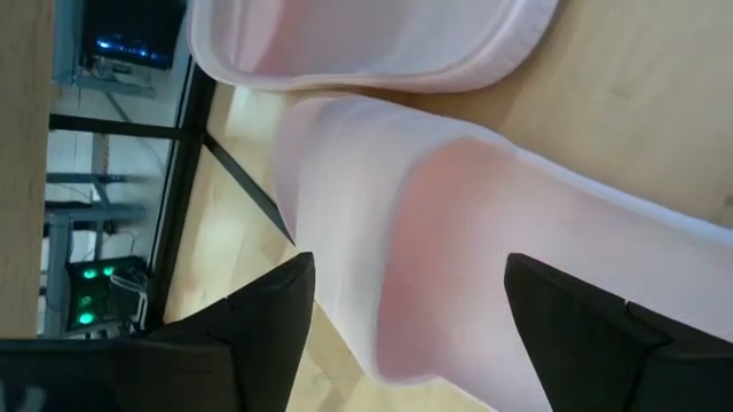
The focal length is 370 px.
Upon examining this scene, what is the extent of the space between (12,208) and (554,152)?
165 millimetres

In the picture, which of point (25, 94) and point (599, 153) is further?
point (599, 153)

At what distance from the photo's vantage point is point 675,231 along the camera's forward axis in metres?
0.116

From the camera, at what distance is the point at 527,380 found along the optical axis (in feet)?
0.479

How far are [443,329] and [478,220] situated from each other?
0.051 meters

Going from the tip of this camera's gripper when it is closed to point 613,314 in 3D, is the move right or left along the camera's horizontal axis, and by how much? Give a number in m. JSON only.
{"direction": "right", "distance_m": 0.036}

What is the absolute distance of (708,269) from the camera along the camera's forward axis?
0.364 feet

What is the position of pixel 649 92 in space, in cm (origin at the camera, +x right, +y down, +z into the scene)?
(9.1, -3.9, 12.0)

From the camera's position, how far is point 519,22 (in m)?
0.117

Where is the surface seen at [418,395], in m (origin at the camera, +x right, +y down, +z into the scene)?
(0.024, 0.091, 0.180)

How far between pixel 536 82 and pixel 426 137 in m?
0.056

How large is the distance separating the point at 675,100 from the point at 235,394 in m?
0.147

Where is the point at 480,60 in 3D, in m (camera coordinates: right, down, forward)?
(0.038, -0.051, 0.126)

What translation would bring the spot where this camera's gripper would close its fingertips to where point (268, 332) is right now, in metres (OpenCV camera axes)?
(-0.033, 0.008, -0.027)

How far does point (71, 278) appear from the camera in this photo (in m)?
2.848

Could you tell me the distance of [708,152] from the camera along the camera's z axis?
0.111m

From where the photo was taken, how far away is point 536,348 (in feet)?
0.297

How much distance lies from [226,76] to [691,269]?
0.233 meters

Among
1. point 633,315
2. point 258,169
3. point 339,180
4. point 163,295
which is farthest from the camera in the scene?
point 163,295

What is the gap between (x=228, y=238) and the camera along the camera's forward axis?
11.63 inches

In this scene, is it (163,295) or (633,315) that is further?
(163,295)

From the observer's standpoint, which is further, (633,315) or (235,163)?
(235,163)

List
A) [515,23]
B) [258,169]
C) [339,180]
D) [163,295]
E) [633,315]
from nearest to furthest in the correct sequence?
[633,315] < [515,23] < [339,180] < [258,169] < [163,295]

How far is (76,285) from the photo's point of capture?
2.852 metres

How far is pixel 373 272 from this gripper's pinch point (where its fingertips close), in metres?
0.022

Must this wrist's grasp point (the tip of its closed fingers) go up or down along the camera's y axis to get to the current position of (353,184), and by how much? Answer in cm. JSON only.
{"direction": "up", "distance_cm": 2.8}

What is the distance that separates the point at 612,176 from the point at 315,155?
112mm
